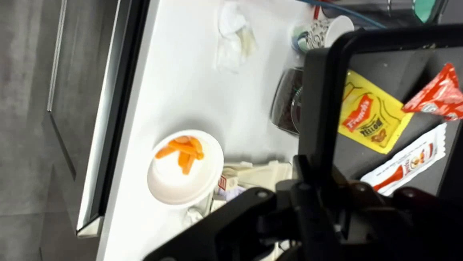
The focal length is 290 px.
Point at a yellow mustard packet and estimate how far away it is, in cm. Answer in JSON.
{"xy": [374, 120], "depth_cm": 20.6}
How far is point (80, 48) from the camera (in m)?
1.033
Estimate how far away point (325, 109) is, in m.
0.131
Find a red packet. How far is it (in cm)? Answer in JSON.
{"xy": [440, 99], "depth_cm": 21.0}
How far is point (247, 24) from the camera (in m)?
0.517
